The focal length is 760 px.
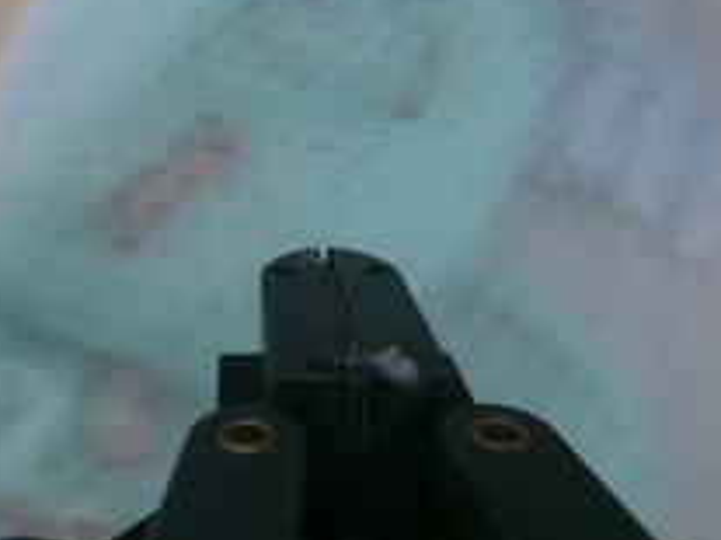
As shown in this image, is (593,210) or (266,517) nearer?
(266,517)

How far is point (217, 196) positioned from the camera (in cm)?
15.9

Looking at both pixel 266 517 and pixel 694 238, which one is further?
pixel 694 238

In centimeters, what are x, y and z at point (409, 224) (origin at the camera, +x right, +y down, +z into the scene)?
(1.0, -1.0, 16.1)

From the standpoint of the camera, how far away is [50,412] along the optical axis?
138 millimetres

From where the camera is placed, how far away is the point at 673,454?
0.148 m

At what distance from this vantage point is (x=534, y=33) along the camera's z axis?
190mm

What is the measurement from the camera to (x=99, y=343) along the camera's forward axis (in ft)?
0.468

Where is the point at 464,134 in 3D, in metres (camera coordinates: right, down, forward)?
(0.023, -0.031, 0.173)

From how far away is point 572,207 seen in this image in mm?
168

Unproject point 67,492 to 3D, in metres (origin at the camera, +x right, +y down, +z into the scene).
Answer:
(-0.049, 0.038, 0.122)

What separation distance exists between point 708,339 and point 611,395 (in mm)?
24

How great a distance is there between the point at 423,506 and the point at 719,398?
0.316 feet

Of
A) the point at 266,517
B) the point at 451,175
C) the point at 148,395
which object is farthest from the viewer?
the point at 451,175

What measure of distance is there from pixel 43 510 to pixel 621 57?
0.529 feet

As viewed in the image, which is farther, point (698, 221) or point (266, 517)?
point (698, 221)

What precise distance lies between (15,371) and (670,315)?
0.131 meters

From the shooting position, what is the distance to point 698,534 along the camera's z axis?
0.143 meters

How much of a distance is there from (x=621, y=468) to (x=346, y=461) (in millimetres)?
85

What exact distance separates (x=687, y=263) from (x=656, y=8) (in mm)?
71

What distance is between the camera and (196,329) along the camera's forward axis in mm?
138

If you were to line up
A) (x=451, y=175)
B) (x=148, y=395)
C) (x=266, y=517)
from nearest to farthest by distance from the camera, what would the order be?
(x=266, y=517) < (x=148, y=395) < (x=451, y=175)

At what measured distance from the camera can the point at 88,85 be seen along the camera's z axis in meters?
0.164
